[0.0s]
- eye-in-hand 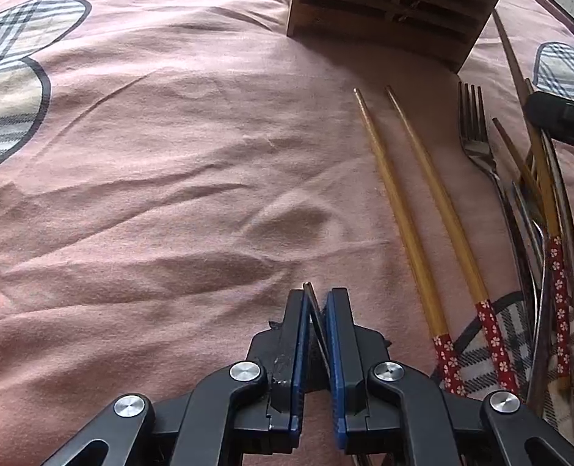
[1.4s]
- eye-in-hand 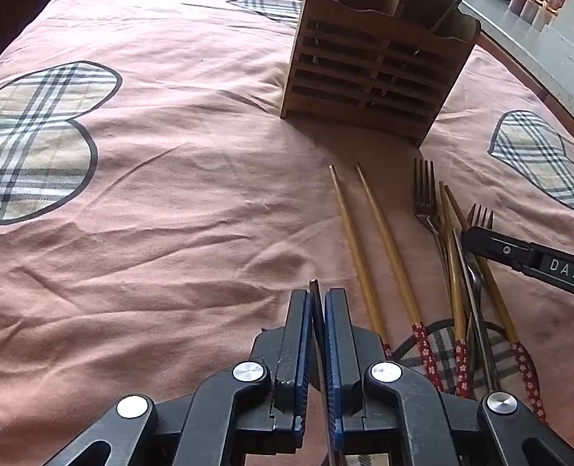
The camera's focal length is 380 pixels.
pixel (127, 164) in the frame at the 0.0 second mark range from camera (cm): 15.7
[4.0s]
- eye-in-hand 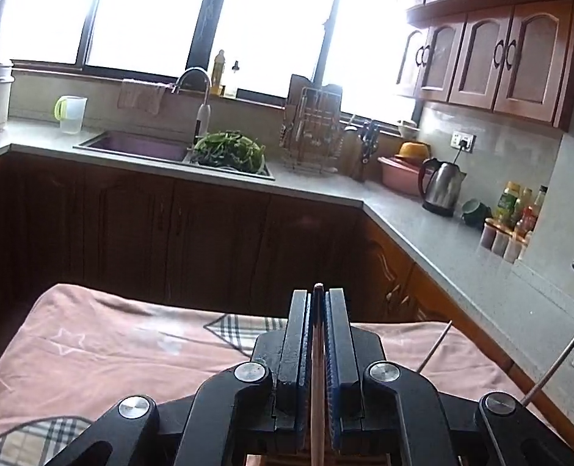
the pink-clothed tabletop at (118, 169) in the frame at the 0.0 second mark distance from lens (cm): 15.4
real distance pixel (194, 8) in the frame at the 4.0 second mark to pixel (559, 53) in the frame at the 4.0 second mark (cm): 173.2
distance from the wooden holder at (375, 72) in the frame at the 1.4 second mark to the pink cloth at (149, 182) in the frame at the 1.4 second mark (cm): 19.9
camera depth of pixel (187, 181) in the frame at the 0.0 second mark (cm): 15.8
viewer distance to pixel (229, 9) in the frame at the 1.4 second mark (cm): 46.5
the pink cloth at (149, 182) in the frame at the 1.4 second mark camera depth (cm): 24.2
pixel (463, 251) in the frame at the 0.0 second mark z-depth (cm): 16.1
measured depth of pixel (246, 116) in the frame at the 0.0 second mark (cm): 18.5
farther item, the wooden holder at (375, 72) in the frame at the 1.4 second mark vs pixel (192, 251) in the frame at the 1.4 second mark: wooden holder at (375, 72) in the frame at the 1.4 second mark
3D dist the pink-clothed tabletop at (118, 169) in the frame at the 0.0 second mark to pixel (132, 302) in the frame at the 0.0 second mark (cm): 6.2
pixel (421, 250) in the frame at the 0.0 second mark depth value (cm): 15.8
